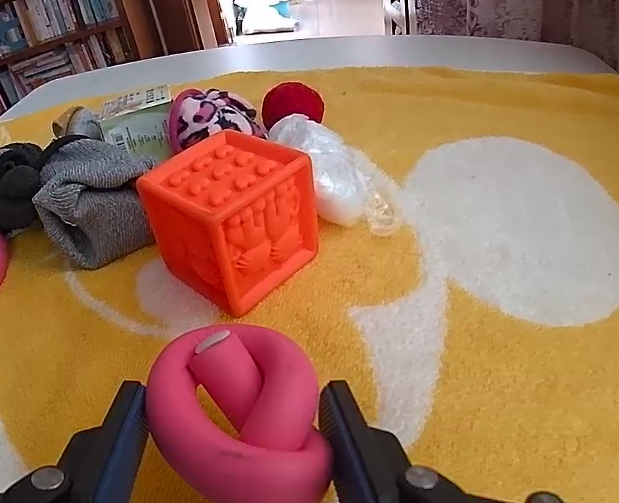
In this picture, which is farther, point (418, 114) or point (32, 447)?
point (418, 114)

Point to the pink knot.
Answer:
(241,422)

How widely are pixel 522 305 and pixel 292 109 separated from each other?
18.0 cm

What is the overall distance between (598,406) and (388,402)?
0.083 meters

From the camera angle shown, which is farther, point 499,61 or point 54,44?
point 54,44

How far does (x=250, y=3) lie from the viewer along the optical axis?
9.161 ft

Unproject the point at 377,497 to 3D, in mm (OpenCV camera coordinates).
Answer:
(14, 44, 73)

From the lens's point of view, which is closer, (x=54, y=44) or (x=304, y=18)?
(x=54, y=44)

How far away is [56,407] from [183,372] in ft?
0.267

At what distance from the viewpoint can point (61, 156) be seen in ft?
0.750

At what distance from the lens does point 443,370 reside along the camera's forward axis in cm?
15.3

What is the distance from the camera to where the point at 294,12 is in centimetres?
315.3

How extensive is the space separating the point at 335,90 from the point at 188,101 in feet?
0.504

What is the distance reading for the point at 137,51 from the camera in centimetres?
136.6

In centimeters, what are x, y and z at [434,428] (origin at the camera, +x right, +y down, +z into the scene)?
(4.3, 5.7, 13.6)

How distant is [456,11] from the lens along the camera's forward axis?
0.701 m

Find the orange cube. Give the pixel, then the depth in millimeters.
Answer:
(233,225), 156 millimeters

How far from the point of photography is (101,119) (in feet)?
0.822

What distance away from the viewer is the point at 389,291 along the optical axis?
18.4cm
